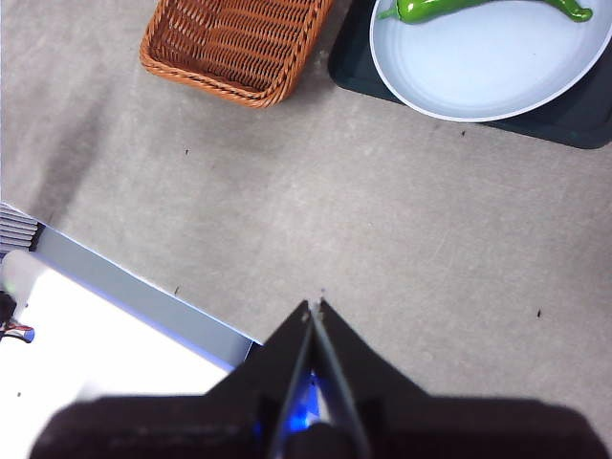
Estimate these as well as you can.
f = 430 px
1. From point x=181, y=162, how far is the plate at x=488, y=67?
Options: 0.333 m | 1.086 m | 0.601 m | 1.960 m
0.333 m
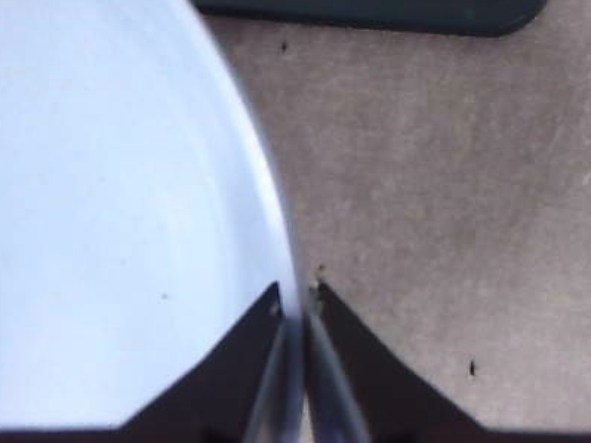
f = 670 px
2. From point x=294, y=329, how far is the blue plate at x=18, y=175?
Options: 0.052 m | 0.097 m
0.097 m
